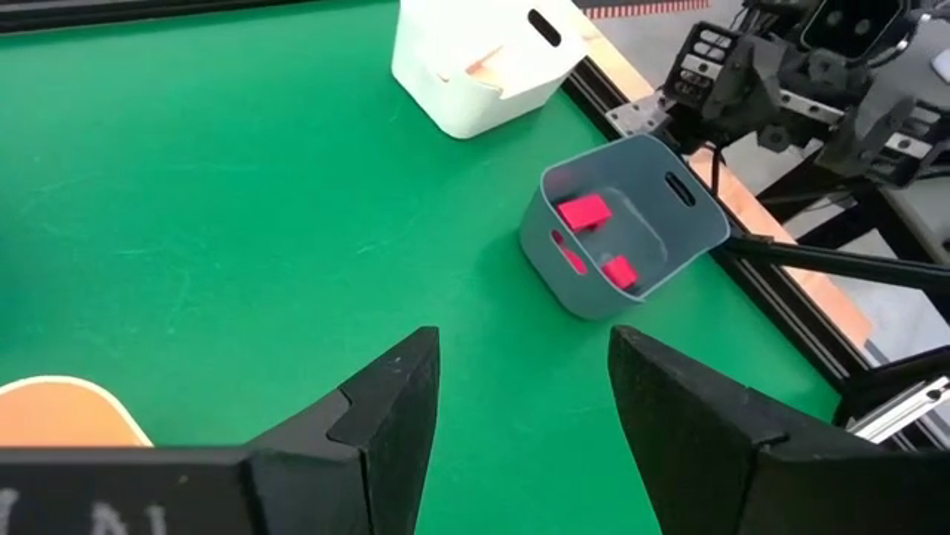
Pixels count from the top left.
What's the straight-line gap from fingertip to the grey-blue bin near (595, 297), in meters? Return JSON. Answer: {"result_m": 0.332}
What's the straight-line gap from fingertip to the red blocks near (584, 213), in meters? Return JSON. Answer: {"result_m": 0.403}
